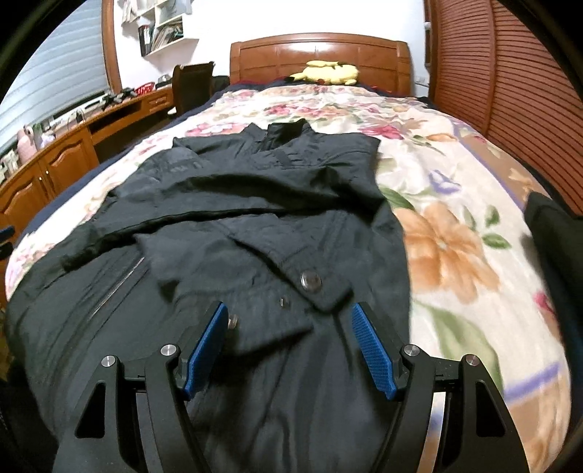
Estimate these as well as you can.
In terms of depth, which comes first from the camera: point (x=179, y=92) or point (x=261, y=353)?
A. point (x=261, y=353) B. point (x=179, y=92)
A
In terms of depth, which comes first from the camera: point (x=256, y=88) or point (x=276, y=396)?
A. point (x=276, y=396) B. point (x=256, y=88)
A
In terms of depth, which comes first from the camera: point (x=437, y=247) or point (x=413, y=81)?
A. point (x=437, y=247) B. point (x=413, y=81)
A
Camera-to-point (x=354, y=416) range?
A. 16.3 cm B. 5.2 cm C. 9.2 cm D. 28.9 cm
C
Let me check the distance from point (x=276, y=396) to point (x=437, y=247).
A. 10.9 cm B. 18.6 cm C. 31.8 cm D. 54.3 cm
B
